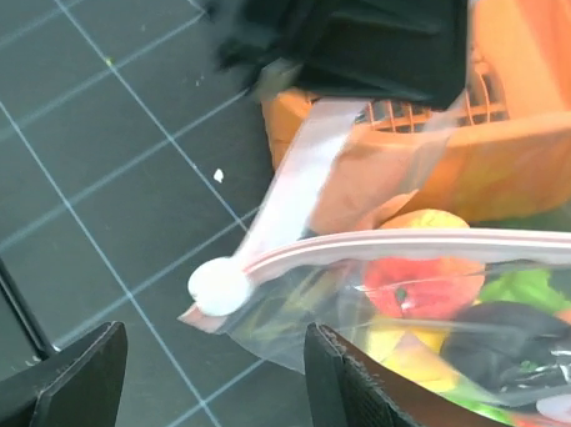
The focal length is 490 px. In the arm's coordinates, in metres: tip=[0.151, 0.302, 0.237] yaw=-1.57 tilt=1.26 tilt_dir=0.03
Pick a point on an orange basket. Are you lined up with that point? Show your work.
Orange basket: pixel (532, 137)
Where the gripper would land, going straight down: (212, 339)
Offset right in the image ≈ 0.146 m
Offset up in the image ≈ 0.112 m
Image right, in the arm's axes = (cos(yaw), sin(yaw)) = (cos(-1.57), sin(-1.57)) = (0.001, -1.000)
Image up, in the arm's axes = (-sin(yaw), cos(yaw)) = (1.000, 0.001)
Move = offset right * image right + offset up * image up = 0.146 * (0.001, -1.000) + 0.112 * (1.000, 0.001) = (0.112, -0.146) m
Goal = tip + move = (0.151, 0.302) + (0.112, -0.146) = (0.263, 0.156) m
Distance to move = sqrt(0.112^2 + (-0.146)^2) = 0.184 m
Lined up (within 0.02 m)? 0.184 >= 0.02, so no
